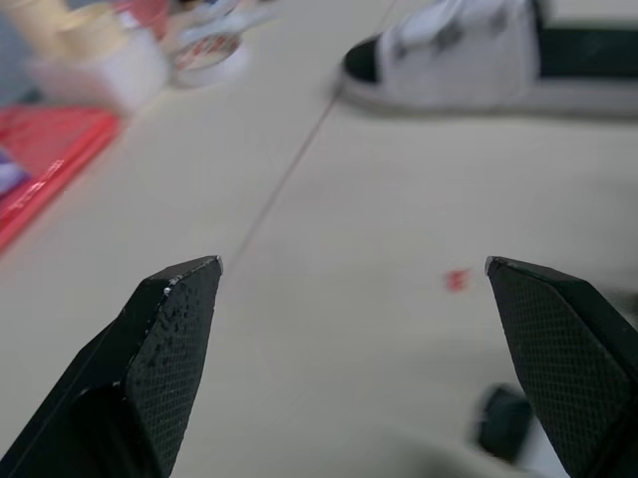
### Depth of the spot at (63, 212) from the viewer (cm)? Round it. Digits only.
35

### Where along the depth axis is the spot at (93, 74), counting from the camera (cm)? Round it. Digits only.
41

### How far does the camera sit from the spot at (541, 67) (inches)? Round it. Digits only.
11

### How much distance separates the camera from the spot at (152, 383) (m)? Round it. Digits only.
0.06

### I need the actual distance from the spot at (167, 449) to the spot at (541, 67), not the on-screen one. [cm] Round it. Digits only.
31

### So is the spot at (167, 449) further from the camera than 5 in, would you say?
nope

